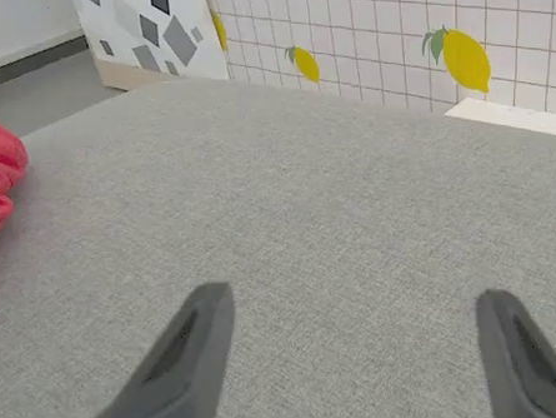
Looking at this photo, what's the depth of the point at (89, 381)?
245 mm
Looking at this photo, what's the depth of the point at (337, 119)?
438 mm
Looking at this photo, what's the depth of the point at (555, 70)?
850 mm
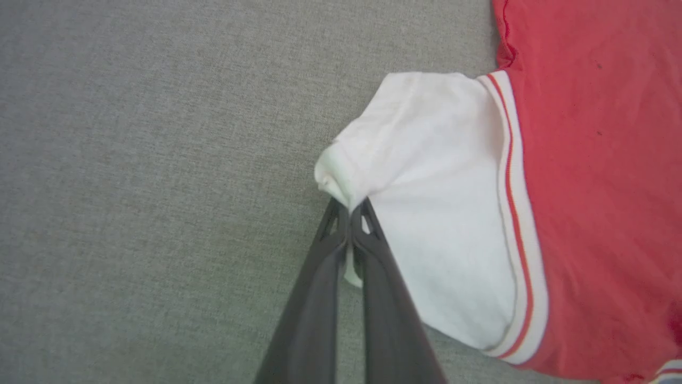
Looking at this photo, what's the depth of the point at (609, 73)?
191 mm
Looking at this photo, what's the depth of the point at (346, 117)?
154 mm
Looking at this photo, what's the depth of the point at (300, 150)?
146 mm
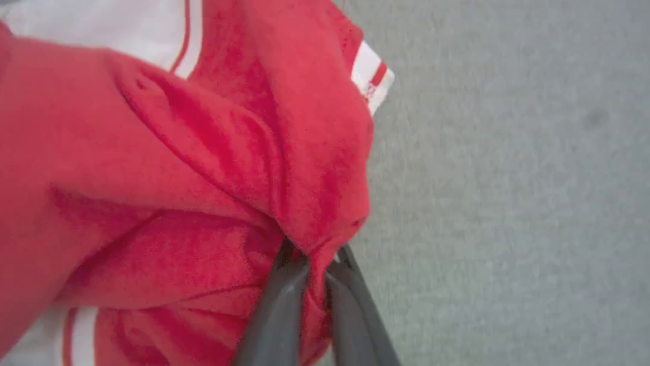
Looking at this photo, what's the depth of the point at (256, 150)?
112 mm
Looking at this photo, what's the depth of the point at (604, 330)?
127 mm
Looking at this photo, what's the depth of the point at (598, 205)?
142 mm
